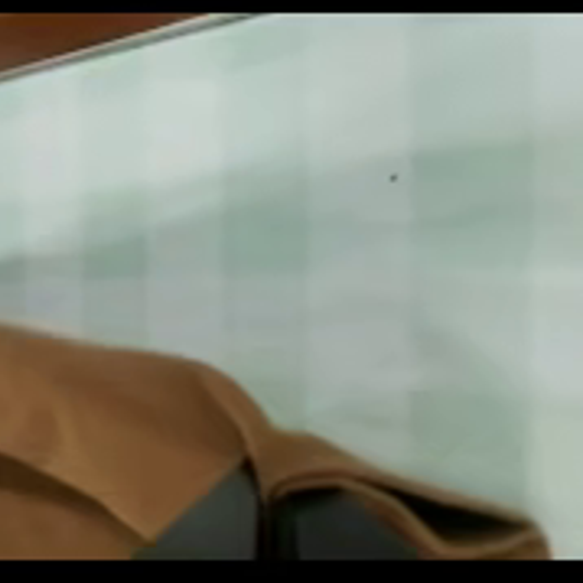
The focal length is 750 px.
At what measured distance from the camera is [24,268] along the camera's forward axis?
1.157 feet

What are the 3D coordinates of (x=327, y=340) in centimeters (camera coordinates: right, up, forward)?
(1.3, -1.7, 26.5)

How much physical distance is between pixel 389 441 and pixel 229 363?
71 mm

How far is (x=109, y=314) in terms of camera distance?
12.72 inches

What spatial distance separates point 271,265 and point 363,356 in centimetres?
5.0

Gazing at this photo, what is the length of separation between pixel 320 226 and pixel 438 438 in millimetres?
83

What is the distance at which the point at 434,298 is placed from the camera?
0.800ft

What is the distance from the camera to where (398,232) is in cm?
25.1

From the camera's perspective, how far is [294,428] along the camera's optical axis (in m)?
0.27

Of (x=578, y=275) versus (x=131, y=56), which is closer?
(x=578, y=275)

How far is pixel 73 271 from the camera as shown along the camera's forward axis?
334mm

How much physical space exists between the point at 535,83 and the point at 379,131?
5.1 centimetres

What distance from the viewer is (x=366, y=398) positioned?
25.7 centimetres

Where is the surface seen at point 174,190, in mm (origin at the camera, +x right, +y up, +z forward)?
(-47, 41, 302)

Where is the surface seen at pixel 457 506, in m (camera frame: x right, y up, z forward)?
(0.052, -0.068, 0.235)

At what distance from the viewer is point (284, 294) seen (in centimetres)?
27.5

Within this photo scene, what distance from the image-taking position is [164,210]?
1.001 ft

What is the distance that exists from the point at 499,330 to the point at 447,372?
2.2 centimetres

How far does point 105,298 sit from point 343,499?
0.637 feet
